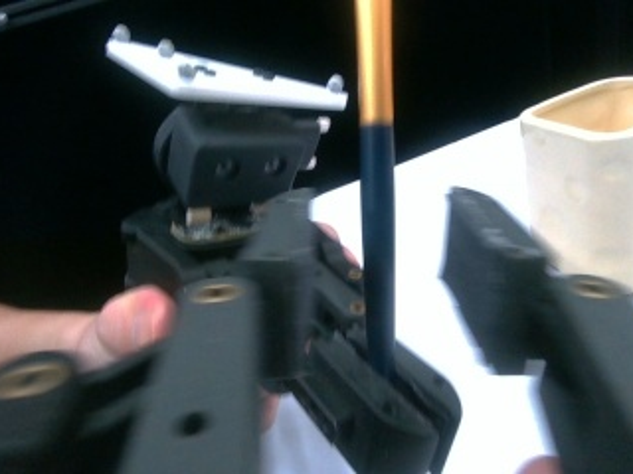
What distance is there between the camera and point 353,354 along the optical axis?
0.413 feet

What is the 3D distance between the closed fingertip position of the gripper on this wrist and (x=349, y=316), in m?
0.038

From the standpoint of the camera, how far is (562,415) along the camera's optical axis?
6.3cm

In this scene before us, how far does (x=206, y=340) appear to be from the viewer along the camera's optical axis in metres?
0.065

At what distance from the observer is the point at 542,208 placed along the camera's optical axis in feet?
0.863

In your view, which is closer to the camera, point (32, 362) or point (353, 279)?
point (32, 362)

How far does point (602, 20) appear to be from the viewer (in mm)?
1001

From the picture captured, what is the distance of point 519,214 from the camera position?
0.365 metres

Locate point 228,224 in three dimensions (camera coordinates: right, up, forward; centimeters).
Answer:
(-3.1, 0.5, 15.8)

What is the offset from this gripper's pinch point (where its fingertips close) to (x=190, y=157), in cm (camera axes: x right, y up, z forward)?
(-5.6, 3.1, 2.6)

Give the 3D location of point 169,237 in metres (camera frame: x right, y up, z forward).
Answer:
(-0.051, 0.000, 0.155)

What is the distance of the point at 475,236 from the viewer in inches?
3.28

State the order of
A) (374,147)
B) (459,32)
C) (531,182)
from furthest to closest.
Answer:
(459,32), (531,182), (374,147)

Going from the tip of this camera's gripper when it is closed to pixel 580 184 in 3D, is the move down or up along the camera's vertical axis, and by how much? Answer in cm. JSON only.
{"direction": "up", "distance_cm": 3.5}

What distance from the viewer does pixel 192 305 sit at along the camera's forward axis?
0.074 m

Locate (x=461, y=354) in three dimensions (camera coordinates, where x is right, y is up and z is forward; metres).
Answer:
(0.089, -0.072, 0.257)

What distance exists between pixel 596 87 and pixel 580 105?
15 mm

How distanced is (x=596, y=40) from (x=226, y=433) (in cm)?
130.8

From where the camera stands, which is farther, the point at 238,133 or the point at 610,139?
the point at 610,139

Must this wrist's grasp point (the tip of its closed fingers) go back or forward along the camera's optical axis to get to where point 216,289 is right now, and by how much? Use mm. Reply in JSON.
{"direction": "back", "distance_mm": 33}

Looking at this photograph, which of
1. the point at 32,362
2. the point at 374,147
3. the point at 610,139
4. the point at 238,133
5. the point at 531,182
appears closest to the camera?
the point at 32,362

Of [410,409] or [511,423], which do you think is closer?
[410,409]

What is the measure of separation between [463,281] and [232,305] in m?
0.048

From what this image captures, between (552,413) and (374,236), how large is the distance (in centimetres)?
4.9

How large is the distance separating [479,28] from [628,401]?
3.236ft

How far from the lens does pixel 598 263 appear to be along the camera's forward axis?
239 millimetres

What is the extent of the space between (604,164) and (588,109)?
8.5 centimetres
